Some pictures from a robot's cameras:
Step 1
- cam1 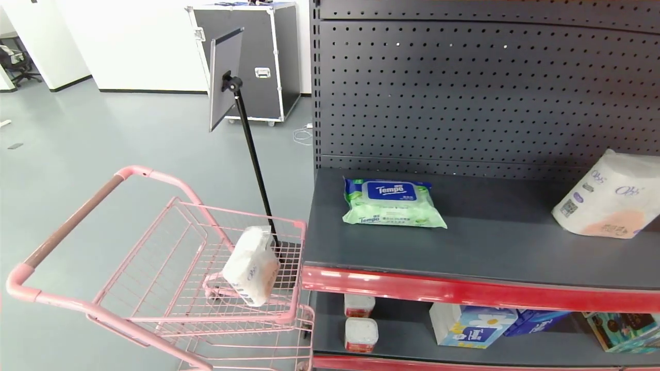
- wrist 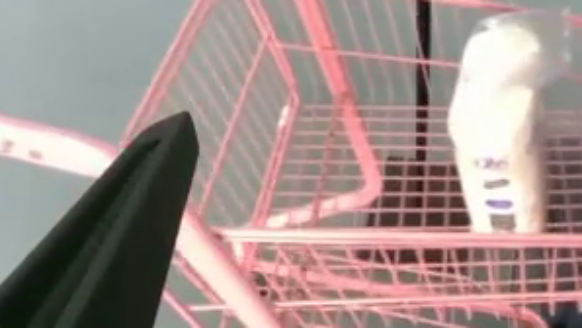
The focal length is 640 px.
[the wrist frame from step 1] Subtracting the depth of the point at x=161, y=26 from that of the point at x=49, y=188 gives -40.2 cm.
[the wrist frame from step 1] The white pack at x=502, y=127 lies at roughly 51.5 cm from the camera.
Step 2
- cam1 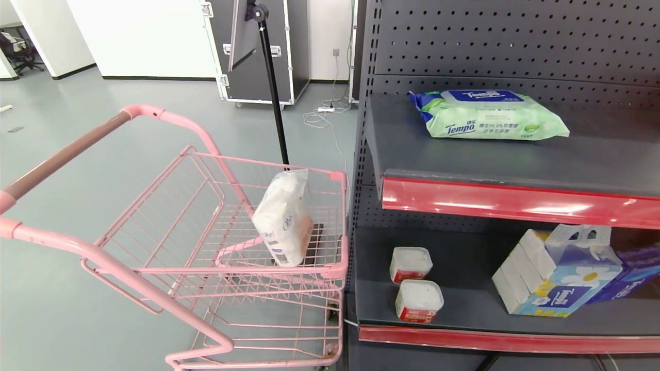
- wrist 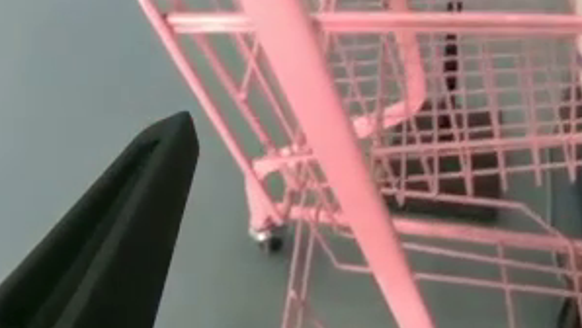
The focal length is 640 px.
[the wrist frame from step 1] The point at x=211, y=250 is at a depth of 48.1 cm.
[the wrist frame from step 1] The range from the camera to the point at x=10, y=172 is 164.5 cm.
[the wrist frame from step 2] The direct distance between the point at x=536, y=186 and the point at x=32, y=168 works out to 99.9 cm.
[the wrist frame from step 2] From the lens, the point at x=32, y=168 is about 139.0 cm away.
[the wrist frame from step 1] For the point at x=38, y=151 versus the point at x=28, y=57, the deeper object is the point at x=28, y=57.
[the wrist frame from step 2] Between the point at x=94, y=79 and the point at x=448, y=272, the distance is 95.3 cm.
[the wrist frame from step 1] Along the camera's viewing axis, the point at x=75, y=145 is 42.2 cm out.
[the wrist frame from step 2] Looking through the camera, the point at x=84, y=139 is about 143.4 cm away.
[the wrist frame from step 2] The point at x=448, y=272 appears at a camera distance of 102.6 cm.
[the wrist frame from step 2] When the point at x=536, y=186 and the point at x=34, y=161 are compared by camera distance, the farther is the point at x=34, y=161.
